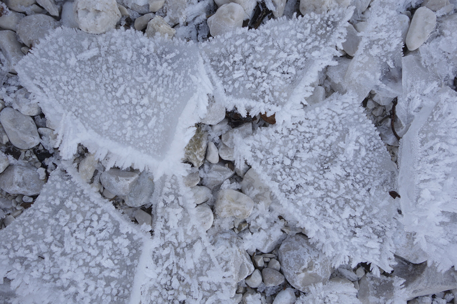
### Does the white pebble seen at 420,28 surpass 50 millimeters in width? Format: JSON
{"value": false}

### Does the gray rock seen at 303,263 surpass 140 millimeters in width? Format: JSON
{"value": false}

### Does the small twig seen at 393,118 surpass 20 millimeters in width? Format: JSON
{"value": false}

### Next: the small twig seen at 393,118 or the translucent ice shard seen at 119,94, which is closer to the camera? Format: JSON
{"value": "translucent ice shard"}

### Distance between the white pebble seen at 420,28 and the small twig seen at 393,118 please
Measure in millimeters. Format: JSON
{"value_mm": 123}

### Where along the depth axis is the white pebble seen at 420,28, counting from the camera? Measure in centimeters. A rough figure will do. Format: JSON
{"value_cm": 43}

